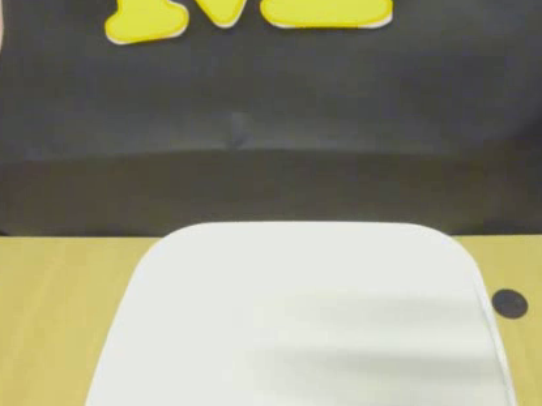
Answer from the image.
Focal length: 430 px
(1) how far away is the spot at pixel 246,56 from the camera in this shot
A. 1015 mm
B. 476 mm
Solution: B. 476 mm
(2) Can you tell if the spot at pixel 461,239 is closer to the camera than the spot at pixel 464,60?
A. No
B. Yes
Solution: A. No
(3) How far is the spot at pixel 17,182 from me, looking through this camera?
A. 636 mm
B. 1348 mm
C. 300 mm
Solution: A. 636 mm
(4) Of the two, the spot at pixel 128,183 and the spot at pixel 54,0, which is closest to the camera?
A. the spot at pixel 128,183
B. the spot at pixel 54,0
Solution: B. the spot at pixel 54,0
(5) Depth estimate for the spot at pixel 12,388, please.
A. 714 mm
B. 296 mm
C. 460 mm
D. 1108 mm
Solution: C. 460 mm
(6) What is the true 3D distance from the spot at pixel 246,56 to the spot at pixel 17,182?
A. 466 mm
B. 217 mm
C. 318 mm
Solution: A. 466 mm
(7) What is the direct line distance between the spot at pixel 54,0 and the spot at pixel 128,183?
A. 616 mm
B. 337 mm
C. 1126 mm
Solution: B. 337 mm
(8) In three-dimensional space, how far apart are the spot at pixel 464,60 and the spot at pixel 12,388?
A. 1189 mm
B. 497 mm
C. 321 mm
D. 769 mm
Solution: D. 769 mm
